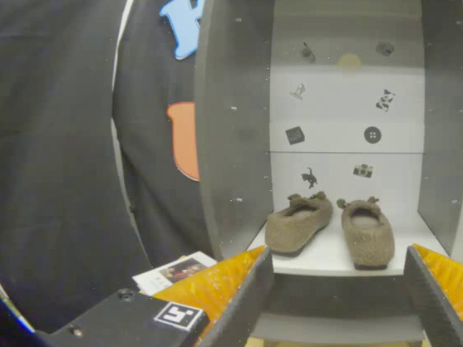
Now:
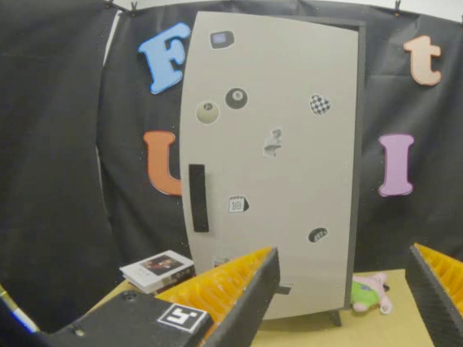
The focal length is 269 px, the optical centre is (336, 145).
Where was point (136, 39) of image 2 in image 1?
[157, 4]
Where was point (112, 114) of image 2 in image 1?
[130, 89]
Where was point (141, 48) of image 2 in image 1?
[163, 11]
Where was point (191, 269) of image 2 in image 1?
hidden
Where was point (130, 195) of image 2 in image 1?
[153, 183]
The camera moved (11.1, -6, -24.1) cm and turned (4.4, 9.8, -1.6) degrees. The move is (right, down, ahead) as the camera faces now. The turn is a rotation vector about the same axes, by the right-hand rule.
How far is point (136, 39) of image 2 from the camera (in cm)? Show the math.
Same point in image 1: (157, 4)
Lens distortion: too large to triangulate
Depth by eye ≈ 95.9 cm
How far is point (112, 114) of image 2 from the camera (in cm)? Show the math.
Same point in image 1: (130, 89)
Lens distortion: too large to triangulate
Depth by eye ≈ 90.3 cm
